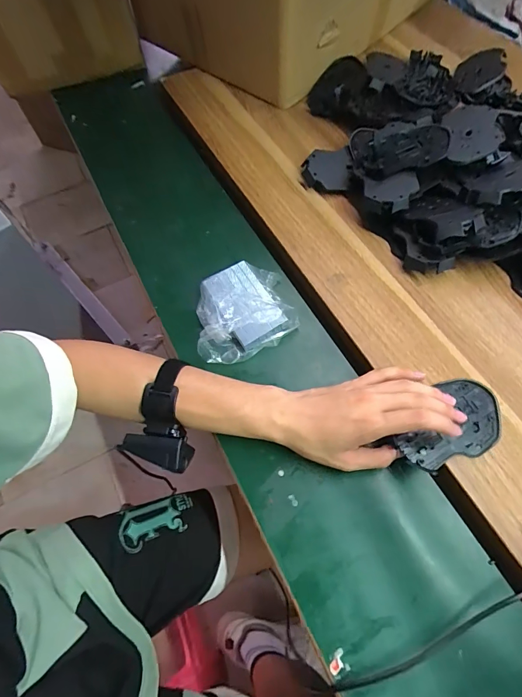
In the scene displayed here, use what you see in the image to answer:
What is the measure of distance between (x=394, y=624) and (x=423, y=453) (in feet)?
0.488

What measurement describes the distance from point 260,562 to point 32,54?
89.2 cm

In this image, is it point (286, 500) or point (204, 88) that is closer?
point (286, 500)

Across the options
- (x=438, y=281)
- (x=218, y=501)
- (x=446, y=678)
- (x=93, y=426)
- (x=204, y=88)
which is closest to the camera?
(x=446, y=678)

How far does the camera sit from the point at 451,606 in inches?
13.01

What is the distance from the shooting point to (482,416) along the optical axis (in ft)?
1.231

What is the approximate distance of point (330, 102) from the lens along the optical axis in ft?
1.989

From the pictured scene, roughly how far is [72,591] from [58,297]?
575mm

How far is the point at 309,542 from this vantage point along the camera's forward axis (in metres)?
0.361

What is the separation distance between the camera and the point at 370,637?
0.325 meters

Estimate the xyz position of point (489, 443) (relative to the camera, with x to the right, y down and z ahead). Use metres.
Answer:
(0.221, 0.092, 0.364)

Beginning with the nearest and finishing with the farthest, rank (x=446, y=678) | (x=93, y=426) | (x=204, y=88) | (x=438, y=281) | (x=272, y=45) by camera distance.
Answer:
(x=446, y=678) → (x=438, y=281) → (x=204, y=88) → (x=272, y=45) → (x=93, y=426)

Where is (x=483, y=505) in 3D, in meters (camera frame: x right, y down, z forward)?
(0.203, 0.143, 0.343)

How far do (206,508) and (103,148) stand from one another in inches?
24.37

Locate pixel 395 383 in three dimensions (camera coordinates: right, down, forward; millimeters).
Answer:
(132, 35, 369)

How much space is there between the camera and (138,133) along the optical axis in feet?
2.133

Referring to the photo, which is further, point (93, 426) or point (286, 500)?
point (93, 426)

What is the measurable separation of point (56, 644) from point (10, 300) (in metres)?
0.629

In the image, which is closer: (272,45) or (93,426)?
(272,45)

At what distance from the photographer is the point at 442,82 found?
66.1 cm

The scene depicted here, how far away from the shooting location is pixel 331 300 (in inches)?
17.50

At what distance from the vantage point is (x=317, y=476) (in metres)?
0.387

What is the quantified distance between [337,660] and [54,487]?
1.056 metres
